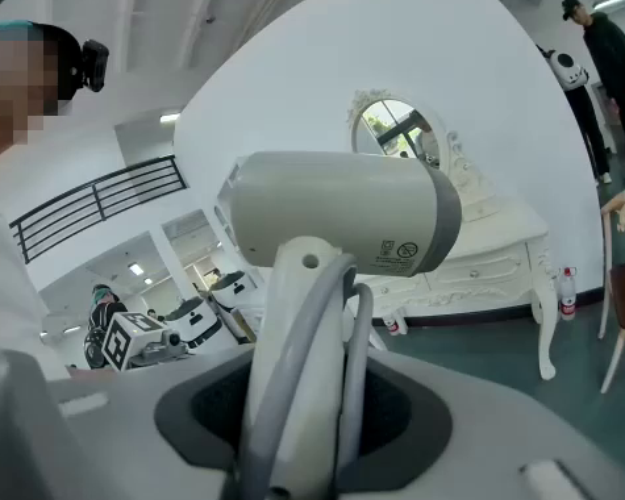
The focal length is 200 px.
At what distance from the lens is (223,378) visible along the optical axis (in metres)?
0.07

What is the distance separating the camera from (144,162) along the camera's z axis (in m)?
3.09

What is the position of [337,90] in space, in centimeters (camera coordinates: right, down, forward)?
(16.0, -97.6, 101.9)

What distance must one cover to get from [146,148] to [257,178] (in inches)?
214.10

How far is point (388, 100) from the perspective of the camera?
3.006ft

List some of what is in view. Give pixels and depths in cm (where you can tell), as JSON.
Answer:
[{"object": "grey cord", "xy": [354, 354]}, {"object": "barrel", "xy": [341, 216], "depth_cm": 10.5}]

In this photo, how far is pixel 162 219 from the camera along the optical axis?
119.01 inches

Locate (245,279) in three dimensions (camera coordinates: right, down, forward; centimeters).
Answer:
(-100.0, 44.3, 285.1)

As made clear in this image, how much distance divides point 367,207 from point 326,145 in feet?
4.40

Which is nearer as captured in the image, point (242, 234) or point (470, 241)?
point (242, 234)

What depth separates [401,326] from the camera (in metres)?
1.42

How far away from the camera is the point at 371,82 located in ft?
2.90

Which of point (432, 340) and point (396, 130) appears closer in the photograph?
point (396, 130)

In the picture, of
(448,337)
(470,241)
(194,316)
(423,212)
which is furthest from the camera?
(194,316)

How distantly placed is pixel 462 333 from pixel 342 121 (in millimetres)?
1628

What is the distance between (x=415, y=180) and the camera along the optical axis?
4.22 inches

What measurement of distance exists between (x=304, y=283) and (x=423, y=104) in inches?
46.52

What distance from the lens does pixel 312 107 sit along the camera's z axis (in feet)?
3.86
